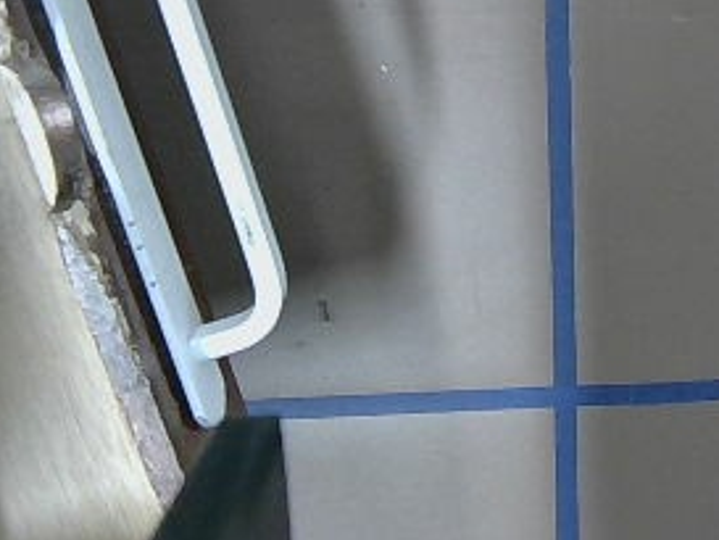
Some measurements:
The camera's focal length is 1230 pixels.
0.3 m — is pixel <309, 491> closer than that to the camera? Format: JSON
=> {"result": false}
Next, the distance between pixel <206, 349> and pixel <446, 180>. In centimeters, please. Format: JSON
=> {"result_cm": 16.9}
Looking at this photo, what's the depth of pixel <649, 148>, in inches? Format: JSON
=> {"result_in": 19.4}
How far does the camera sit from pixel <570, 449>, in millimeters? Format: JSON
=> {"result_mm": 544}
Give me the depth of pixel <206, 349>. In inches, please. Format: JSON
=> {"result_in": 14.5}
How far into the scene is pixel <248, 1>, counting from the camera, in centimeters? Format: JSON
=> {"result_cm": 49.1}
